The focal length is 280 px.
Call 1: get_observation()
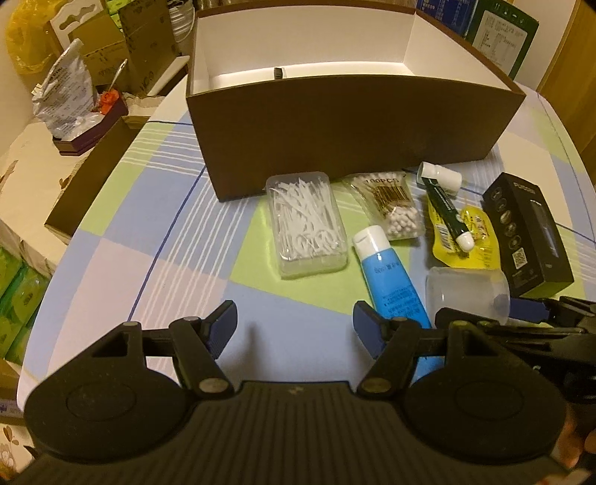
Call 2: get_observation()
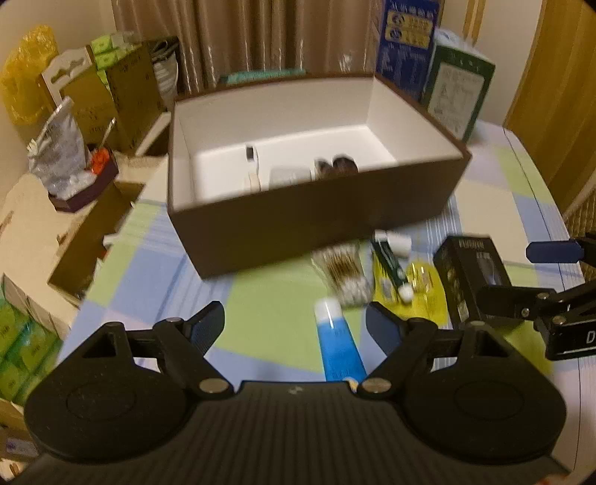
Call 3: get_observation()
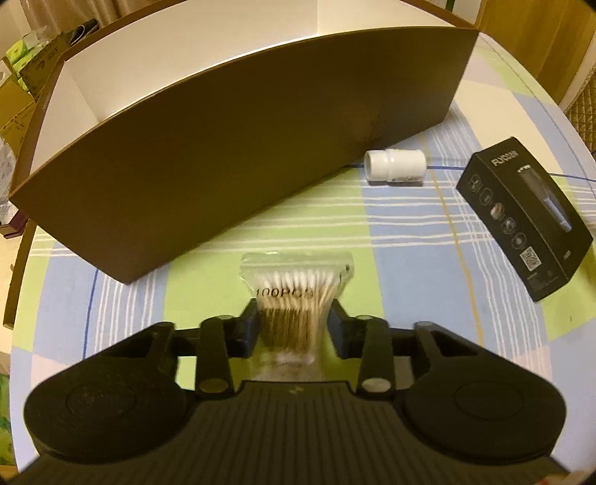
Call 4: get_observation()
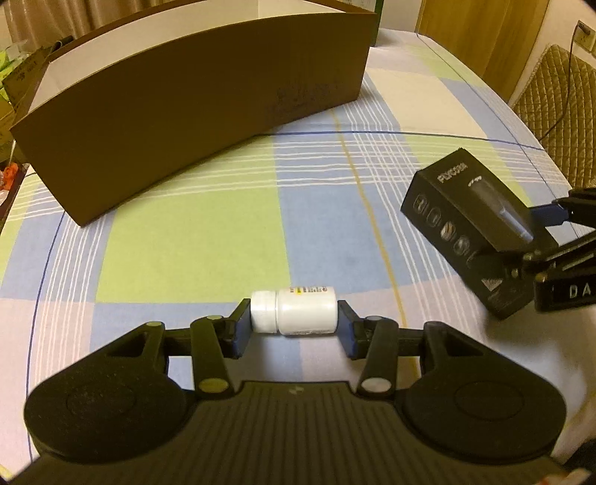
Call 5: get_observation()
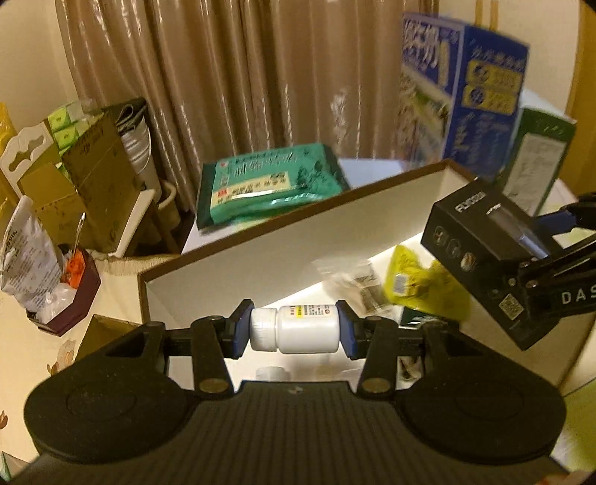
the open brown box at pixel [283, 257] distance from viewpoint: 10.1 in
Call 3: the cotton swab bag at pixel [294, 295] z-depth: 5.6 in
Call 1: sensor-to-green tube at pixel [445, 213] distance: 8.8 in
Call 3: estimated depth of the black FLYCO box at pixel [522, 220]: 6.0 in
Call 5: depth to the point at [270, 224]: 8.9 in
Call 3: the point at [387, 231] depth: 7.6 in
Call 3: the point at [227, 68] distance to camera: 3.8 in
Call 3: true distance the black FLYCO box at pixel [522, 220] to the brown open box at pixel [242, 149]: 7.7 in
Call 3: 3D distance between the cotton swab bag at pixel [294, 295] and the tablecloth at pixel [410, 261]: 3.6 in
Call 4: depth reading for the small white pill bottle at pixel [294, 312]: 5.4 in
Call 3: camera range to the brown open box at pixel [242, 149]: 5.5 in
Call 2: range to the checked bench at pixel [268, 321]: 10.9 in
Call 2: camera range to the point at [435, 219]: 14.4 in
